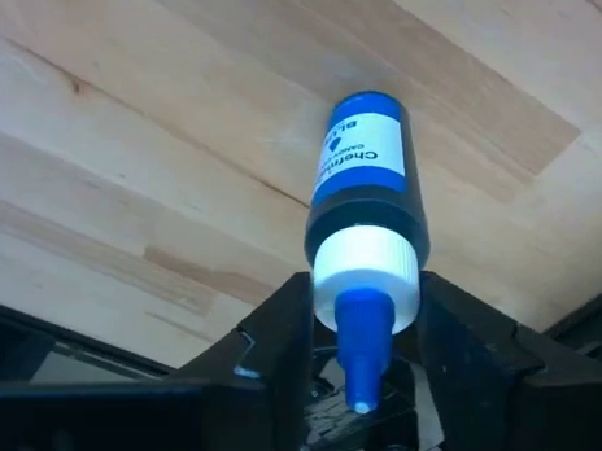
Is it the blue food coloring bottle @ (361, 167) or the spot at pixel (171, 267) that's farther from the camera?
the spot at pixel (171, 267)
